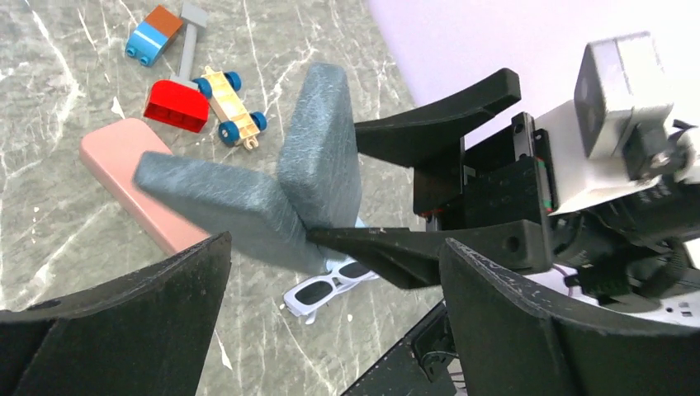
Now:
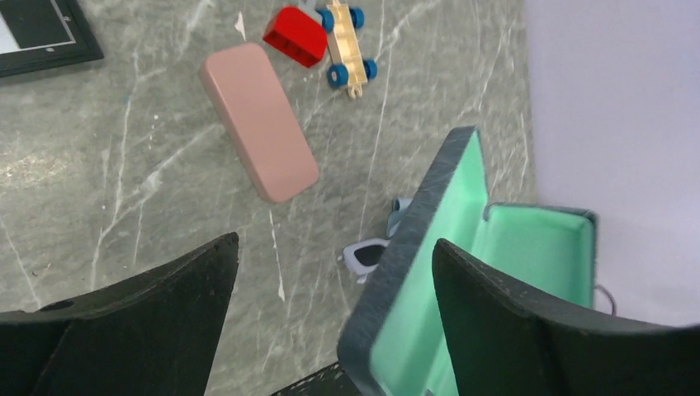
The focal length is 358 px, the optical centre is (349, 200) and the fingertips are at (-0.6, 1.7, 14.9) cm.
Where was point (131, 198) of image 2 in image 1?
[18, 300]
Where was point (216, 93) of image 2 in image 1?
[100, 170]
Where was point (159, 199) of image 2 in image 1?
[55, 293]
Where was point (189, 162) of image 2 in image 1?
[85, 246]
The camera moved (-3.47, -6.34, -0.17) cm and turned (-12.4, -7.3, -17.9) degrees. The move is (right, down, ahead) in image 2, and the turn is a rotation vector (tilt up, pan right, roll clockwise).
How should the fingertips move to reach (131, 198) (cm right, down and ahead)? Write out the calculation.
Match in image 1: (18, 300)
Lens distortion: small
Without the rotation = (18, 300) rotated by (12.4, 7.3, 17.9) degrees = (94, 128)
Parallax in y = 128 - 198 = -70 px
Pixels from centre = 128 - 200 = -72 px
Depth = (focal length · move down - pixels from centre · move ahead) / parallax = (358 · (-6.34) - (-72) · (-0.17)) / (-70) = (-2269.72 - 12.24) / (-70) = -2281.96 / (-70) = 32.6 cm
Right of the camera = (x - centre x) · depth / focal length = (131 - 349) · 32.6 / 358 = -19.9 cm
Down from the camera = (y - centre y) · depth / focal length = (198 - 200) · 32.6 / 358 = -0.2 cm
From the fingertips = (right, down, depth) - fingertips = (-19.9, -0.2, 32.6) - (-0.6, 1.7, 14.9) = (-19.3, -1.9, 17.7) cm
Between the fingers? no
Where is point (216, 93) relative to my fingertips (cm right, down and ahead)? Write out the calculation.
Match in image 1: (100, 170)
Lens distortion: small
Without the rotation = (100, 170) rotated by (12.4, 7.3, 17.9) degrees = (181, 27)
Parallax in y = 27 - 93 = -66 px
Pixels from centre = 27 - 200 = -173 px
Depth = (focal length · move down - pixels from centre · move ahead) / parallax = (358 · (-6.34) - (-173) · (-0.17)) / (-66) = (-2269.72 - 29.41) / (-66) = -2299.13 / (-66) = 34.8 cm
Right of the camera = (x - centre x) · depth / focal length = (216 - 349) · 34.8 / 358 = -12.9 cm
Down from the camera = (y - centre y) · depth / focal length = (93 - 200) · 34.8 / 358 = -10.4 cm
From the fingertips = (right, down, depth) - fingertips = (-12.9, -10.4, 34.8) - (-0.6, 1.7, 14.9) = (-12.3, -12.1, 19.9) cm
Between the fingers? no
